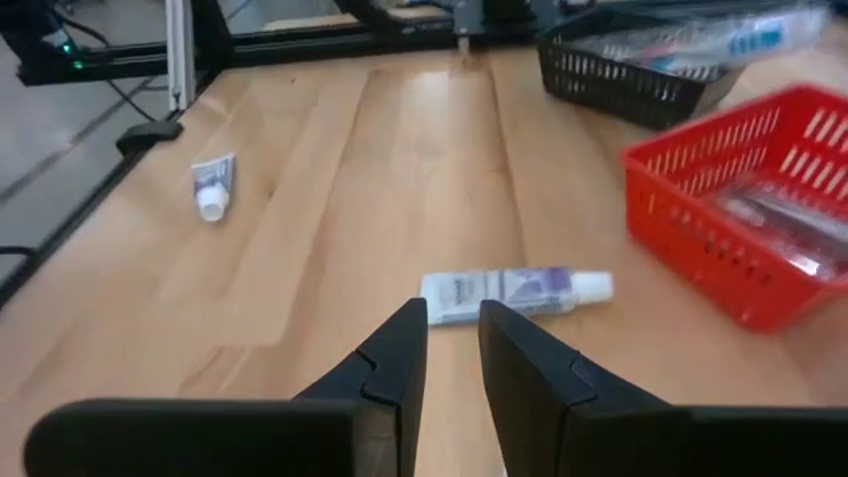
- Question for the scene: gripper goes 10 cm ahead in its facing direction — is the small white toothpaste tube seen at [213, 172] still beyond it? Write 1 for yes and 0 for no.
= 1
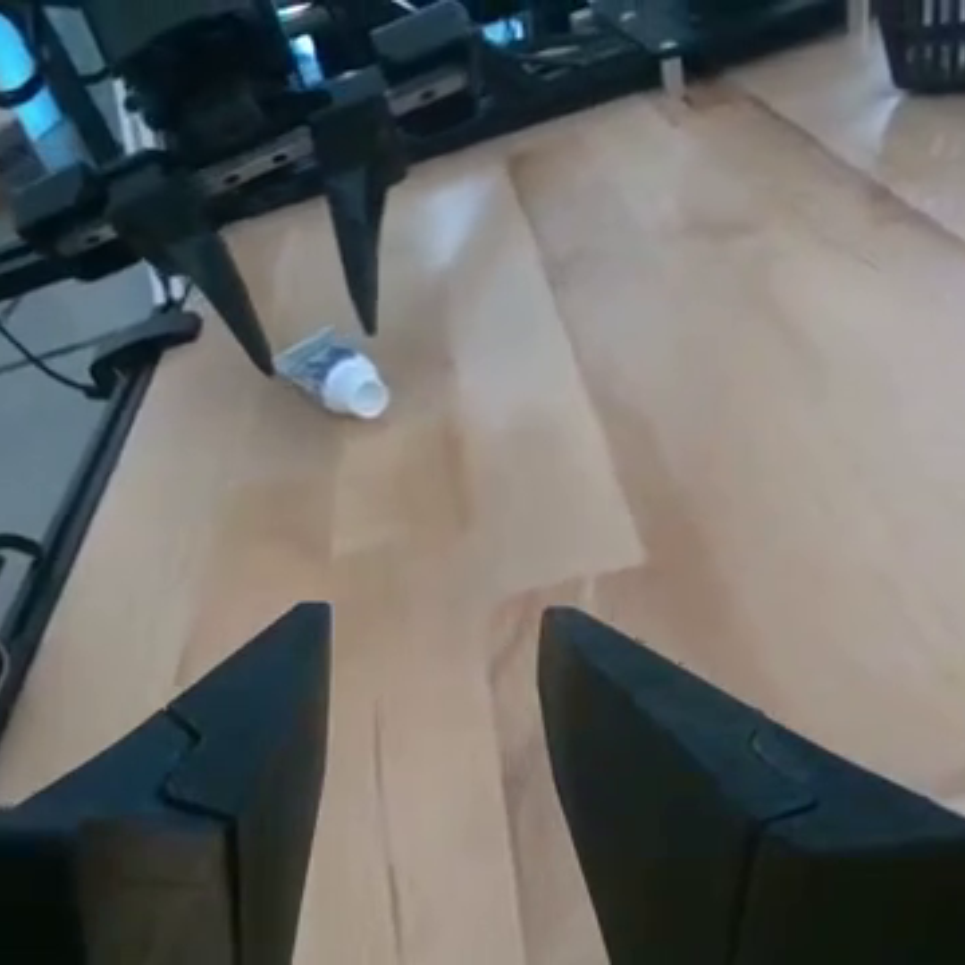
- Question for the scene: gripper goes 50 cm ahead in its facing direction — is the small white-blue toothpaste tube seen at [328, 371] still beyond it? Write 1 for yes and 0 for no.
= 0
